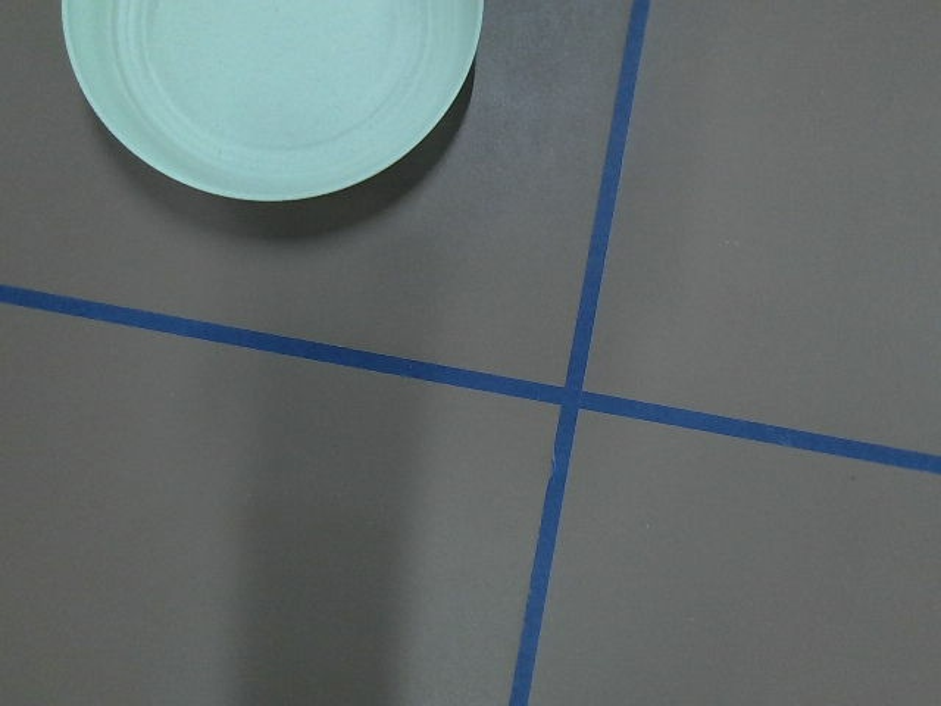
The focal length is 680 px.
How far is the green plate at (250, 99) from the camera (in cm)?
36.2
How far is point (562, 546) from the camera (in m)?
0.38
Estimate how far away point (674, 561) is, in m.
0.38
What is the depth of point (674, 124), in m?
0.40
